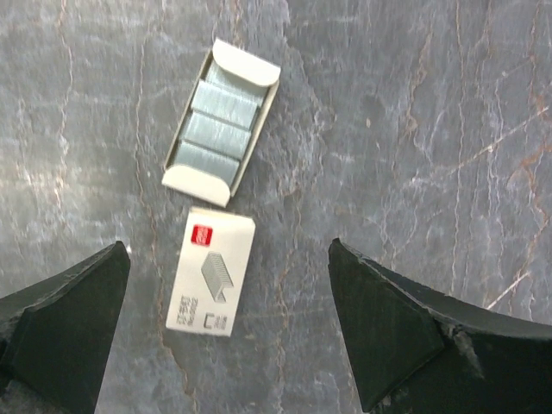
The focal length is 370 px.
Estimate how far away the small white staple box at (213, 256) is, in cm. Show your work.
True size ≈ 5.6 cm
Edge pixels: (197, 333), (223, 212)
Apparent size = sqrt((223 - 197)^2 + (333 - 212)^2) = 124 px
Depth = focal length * true size / apparent size = 370 * 5.6 / 124 = 16.7 cm
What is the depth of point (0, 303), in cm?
8.7
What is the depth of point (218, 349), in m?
0.19
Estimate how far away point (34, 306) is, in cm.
8.4
